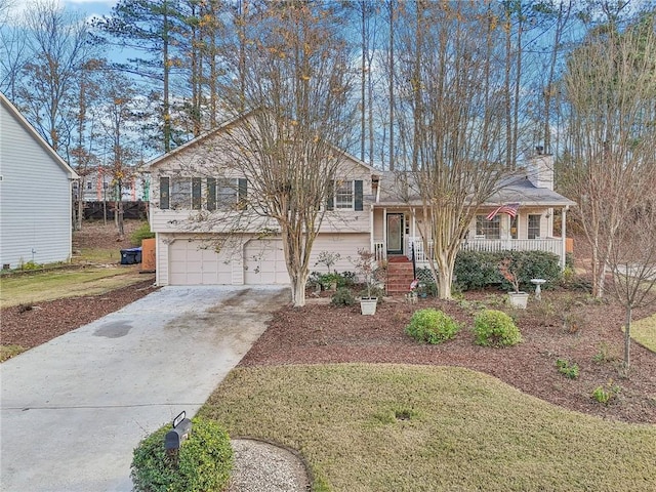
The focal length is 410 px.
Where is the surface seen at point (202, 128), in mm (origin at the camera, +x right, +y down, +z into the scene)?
(-3361, -3141, 10922)

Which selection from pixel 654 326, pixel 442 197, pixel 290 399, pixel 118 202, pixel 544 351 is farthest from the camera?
pixel 118 202

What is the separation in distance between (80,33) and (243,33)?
22375 millimetres

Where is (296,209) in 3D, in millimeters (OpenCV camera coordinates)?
(-833, -969, 10867)

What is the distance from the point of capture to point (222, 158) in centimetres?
1318

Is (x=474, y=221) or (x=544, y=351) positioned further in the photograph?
(x=474, y=221)

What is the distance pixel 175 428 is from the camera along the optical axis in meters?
3.11

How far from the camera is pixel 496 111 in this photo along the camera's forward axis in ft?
36.2

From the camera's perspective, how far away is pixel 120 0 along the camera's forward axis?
2192 centimetres

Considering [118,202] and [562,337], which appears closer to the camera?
[562,337]

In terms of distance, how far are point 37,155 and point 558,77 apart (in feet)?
75.2

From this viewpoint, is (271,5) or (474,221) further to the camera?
(474,221)

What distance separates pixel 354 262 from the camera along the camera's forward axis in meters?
15.6

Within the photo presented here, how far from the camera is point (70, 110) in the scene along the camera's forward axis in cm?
2716

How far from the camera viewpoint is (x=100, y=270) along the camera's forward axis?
62.8 feet

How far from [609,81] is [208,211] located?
12839mm

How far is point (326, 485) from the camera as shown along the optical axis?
11.3ft

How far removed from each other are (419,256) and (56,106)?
25.9 meters

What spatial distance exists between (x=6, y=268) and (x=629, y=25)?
84.0 feet

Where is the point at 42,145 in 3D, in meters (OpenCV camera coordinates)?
(-14.01, -4.96, 20.03)

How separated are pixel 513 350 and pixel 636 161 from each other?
6.54 meters

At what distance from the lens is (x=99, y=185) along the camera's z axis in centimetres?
3534

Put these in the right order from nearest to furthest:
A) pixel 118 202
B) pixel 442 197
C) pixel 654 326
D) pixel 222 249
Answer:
1. pixel 654 326
2. pixel 442 197
3. pixel 222 249
4. pixel 118 202
